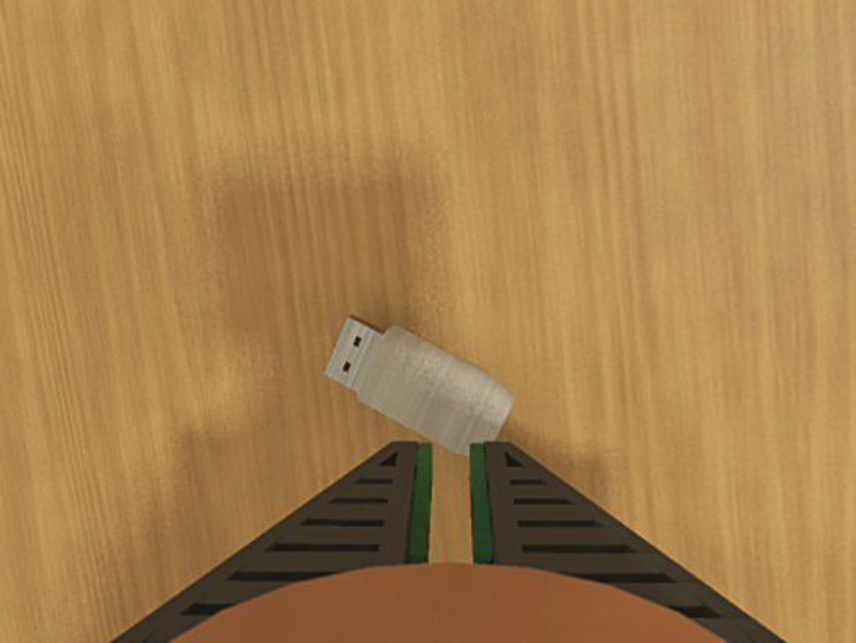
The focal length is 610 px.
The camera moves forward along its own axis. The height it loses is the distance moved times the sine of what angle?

70°.

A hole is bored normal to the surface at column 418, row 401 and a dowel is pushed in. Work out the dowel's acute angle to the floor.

90°.

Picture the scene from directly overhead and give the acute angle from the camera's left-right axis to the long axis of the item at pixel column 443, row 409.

24°.

